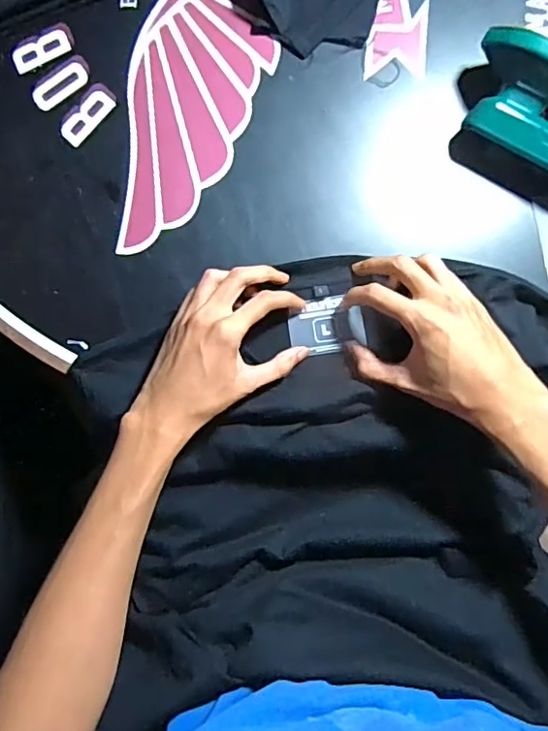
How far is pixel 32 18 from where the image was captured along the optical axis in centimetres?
51.3

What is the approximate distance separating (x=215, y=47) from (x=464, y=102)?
0.24m

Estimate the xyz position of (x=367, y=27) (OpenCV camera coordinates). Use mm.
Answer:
(86, -315, 508)

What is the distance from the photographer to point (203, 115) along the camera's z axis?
51.3 centimetres

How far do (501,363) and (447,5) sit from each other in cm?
34.6

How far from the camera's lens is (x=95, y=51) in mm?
518

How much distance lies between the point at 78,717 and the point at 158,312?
320mm

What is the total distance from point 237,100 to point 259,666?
1.611 ft

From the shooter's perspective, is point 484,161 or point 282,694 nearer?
point 282,694

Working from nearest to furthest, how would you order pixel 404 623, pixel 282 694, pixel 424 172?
1. pixel 282 694
2. pixel 404 623
3. pixel 424 172

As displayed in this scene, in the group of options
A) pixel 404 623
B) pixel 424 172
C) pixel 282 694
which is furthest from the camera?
pixel 424 172

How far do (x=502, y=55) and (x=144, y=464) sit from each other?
0.44 m

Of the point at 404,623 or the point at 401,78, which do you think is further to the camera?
the point at 401,78

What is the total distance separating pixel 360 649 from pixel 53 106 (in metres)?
0.56

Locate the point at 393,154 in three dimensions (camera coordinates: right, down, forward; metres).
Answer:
(0.109, -0.195, 0.510)

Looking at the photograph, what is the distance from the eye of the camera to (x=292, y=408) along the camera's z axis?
1.595 feet

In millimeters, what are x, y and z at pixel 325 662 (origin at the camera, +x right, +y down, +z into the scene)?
(39, 229, 434)

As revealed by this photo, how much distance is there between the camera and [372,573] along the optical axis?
0.50 meters

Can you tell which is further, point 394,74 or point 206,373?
point 394,74

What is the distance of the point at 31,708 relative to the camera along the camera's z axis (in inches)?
13.85

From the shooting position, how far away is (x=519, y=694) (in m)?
0.44

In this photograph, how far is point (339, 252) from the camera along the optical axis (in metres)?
0.51

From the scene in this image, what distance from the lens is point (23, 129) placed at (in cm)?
52.4
